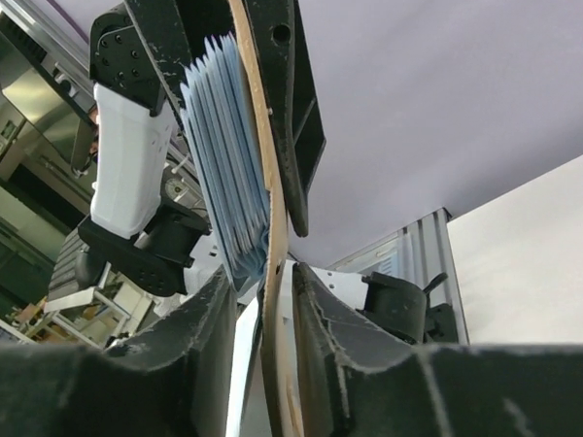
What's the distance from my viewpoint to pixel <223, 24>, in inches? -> 7.3
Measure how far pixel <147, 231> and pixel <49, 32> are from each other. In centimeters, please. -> 41.4
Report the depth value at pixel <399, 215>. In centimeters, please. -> 75.6
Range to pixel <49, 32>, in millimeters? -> 636
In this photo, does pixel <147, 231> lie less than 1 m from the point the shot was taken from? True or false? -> True
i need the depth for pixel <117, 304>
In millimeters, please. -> 4117
